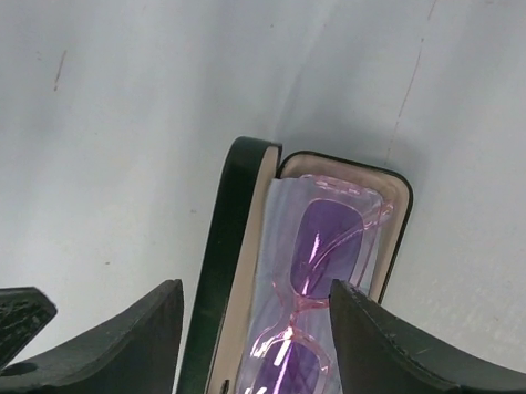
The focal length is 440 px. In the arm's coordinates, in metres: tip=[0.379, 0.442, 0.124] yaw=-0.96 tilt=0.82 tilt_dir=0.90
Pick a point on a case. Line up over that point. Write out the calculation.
Case: pixel (225, 290)
Going straight down, the gripper lands at: (300, 257)
Offset right in the image ≈ -0.018 m
Offset up in the image ≈ -0.005 m
Image right, in the arm's axes = (cos(yaw), sin(yaw)) = (cos(-0.96), sin(-0.96)) = (0.574, -0.819)
Image up, in the arm's axes = (-sin(yaw), cos(yaw)) = (0.819, 0.574)
Move = offset right × image right + offset up × image up = -0.018 × (0.574, -0.819) + (-0.005) × (0.819, 0.574) = (-0.014, 0.012) m
Goal = tip + move = (0.379, 0.442) + (-0.014, 0.012) = (0.365, 0.454) m
Length of the move = √((-0.014)² + 0.012²) = 0.018 m
Lined up to begin with (within 0.02 m)? 0.018 < 0.02, so yes
